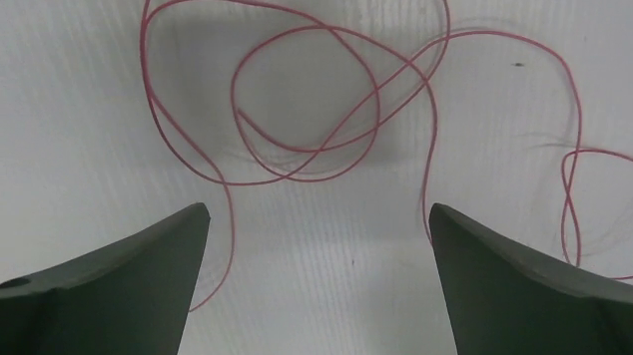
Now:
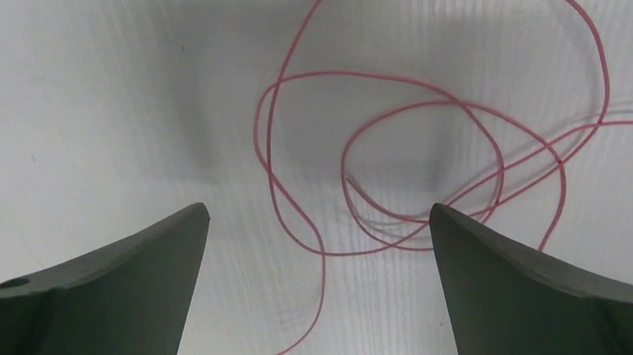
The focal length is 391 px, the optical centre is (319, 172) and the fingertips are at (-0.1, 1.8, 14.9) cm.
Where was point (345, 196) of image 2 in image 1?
[239, 129]
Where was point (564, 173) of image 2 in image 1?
[430, 89]
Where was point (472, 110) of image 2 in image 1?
[339, 33]
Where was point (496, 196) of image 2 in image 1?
[376, 117]
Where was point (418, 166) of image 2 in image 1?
[301, 93]
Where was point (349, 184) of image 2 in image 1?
[241, 117]
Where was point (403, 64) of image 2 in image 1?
out of view
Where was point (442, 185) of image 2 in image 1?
[326, 111]
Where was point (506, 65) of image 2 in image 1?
out of view
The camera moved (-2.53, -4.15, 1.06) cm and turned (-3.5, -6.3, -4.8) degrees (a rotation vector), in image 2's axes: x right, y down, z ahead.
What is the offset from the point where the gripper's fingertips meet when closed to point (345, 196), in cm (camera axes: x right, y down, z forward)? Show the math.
Same point in image 1: (239, 129)
Lens distortion: small
Corrected for the turn = (239, 129) rotated by (3.5, 6.3, 4.8) degrees = (287, 101)
Shift in y = 101 − 196 = -95 px
Pixels from centre = 101 − 172 = -71 px
Depth = (focal length × move down − pixels from centre × move ahead) / shift = (391 × (-4.15) − (-71) × 1.06) / (-95) = (-1622.65 − (-75.26)) / (-95) = -1547.39 / (-95) = 16.3 cm
Right of the camera = (x − centre x) × depth / focal length = (345 − 319) × 16.3 / 391 = 1.1 cm
Down from the camera = (y − centre y) × depth / focal length = (196 − 172) × 16.3 / 391 = 1.0 cm
Offset = (right, down, depth) − fingertips = (1.1, 1.0, 16.3) − (-0.1, 1.8, 14.9) = (1.2, -0.8, 1.4) cm
Between the fingers? maybe
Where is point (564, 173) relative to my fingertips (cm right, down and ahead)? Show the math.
Same point in image 1: (430, 89)
Lens distortion: small
Corrected for the turn = (430, 89) rotated by (3.5, 6.3, 4.8) degrees = (488, 72)
Shift in y = 72 − 173 = -101 px
Pixels from centre = 72 − 172 = -100 px
Depth = (focal length × move down − pixels from centre × move ahead) / shift = (391 × (-4.15) − (-100) × 1.06) / (-101) = (-1622.65 − (-106)) / (-101) = -1516.65 / (-101) = 15.0 cm
Right of the camera = (x − centre x) × depth / focal length = (564 − 319) × 15.0 / 391 = 9.4 cm
Down from the camera = (y − centre y) × depth / focal length = (173 − 172) × 15.0 / 391 = 0.0 cm
Offset = (right, down, depth) − fingertips = (9.4, 0.0, 15.0) − (-0.1, 1.8, 14.9) = (9.5, -1.8, 0.1) cm
Between the fingers? no
